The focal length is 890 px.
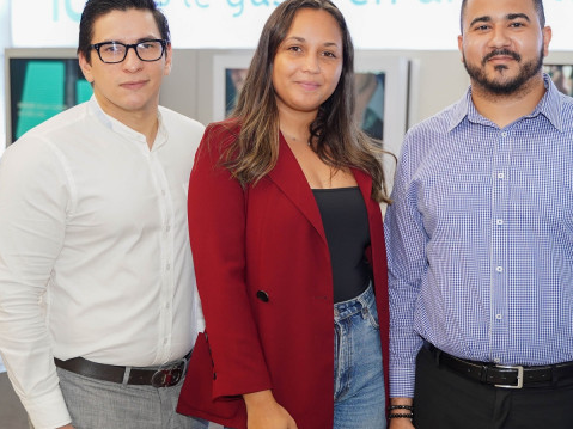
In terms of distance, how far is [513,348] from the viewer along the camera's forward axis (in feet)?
6.53

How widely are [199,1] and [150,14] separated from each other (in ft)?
15.8

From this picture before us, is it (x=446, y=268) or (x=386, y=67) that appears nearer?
(x=446, y=268)

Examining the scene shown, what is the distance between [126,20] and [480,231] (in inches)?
36.7

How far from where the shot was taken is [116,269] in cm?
202

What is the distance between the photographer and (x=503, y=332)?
199cm

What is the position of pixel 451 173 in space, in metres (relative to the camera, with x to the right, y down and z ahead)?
(0.39, -0.10, 2.08)

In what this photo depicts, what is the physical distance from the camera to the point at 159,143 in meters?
2.11

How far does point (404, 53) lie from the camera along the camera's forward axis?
560cm

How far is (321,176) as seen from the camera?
6.64ft

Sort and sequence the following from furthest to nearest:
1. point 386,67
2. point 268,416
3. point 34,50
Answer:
point 34,50 > point 386,67 > point 268,416

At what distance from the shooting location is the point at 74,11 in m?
7.48

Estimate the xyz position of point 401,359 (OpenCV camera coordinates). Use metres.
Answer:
(0.28, 0.35, 2.14)

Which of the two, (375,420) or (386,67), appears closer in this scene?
(375,420)

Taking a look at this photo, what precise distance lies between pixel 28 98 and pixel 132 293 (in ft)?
18.6

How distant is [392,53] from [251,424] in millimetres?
4129

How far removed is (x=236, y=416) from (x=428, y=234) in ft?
2.10

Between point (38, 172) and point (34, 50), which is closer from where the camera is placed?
point (38, 172)

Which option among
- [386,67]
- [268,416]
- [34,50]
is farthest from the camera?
[34,50]

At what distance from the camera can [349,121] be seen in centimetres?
213

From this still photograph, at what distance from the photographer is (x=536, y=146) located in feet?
6.64

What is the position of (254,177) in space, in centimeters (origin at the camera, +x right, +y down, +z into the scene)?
(-7, -8, 188)

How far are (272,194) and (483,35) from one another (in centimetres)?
62
